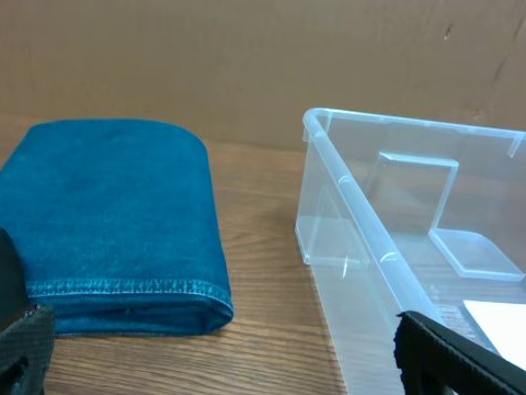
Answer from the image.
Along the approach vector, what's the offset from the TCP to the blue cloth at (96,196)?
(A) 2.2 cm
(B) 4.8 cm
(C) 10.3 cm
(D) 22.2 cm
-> (D) 22.2 cm
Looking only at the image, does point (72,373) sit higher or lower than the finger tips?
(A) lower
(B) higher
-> (A) lower
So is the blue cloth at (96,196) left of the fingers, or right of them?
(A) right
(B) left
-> (B) left
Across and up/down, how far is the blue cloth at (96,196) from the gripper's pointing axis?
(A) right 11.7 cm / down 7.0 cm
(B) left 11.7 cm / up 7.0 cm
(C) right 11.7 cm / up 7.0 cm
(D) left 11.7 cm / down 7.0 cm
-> (D) left 11.7 cm / down 7.0 cm
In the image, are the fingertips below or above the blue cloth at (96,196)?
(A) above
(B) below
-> (B) below
